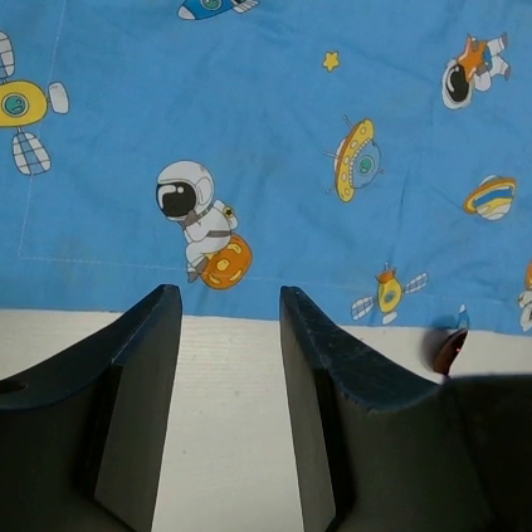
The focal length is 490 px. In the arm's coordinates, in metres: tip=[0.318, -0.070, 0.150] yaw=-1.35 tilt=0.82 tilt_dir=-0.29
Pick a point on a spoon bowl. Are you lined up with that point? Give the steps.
Spoon bowl: at (450, 351)
Going straight down, the gripper lands at: (118, 227)
Gap right in the picture: about 0.277 m
Gap up in the picture: about -0.132 m
Picture right, in the arm's axes = (cos(yaw), sin(yaw)) = (cos(-1.35), sin(-1.35)) = (0.219, -0.976)
Picture up, in the arm's axes = (-sin(yaw), cos(yaw)) = (0.976, 0.219)
Move = gap right * picture right + gap up * picture up = 0.277 * (0.219, -0.976) + (-0.132) * (0.976, 0.219) = (-0.068, -0.299) m
New position = tip + move = (0.318, -0.070) + (-0.068, -0.299) = (0.250, -0.369) m
Length of the move = sqrt((-0.068)^2 + (-0.299)^2) = 0.307 m
Lined up (within 0.02 m)? 0.307 >= 0.02, so no
